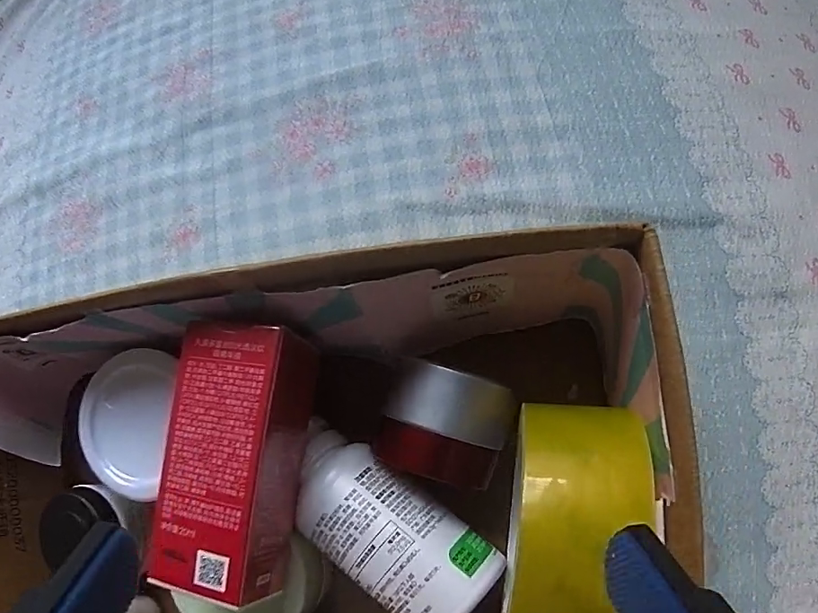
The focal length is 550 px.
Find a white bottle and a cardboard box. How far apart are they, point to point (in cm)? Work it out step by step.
White bottle: at (420, 564), depth: about 19.6 cm
Cardboard box: at (245, 380), depth: about 18.8 cm
Gap in the image plane: about 9.3 cm
Depth gap = 19.6 - 18.8 = 0.8 cm
Straight-line distance = sqrt(gap in the image plane^2 + depth gap^2) = sqrt(9.3^2 + 0.8^2) = 9.3 cm
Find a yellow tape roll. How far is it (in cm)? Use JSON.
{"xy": [584, 462], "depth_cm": 15.6}
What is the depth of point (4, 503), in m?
0.23
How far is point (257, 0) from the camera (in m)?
0.30
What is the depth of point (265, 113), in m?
0.29
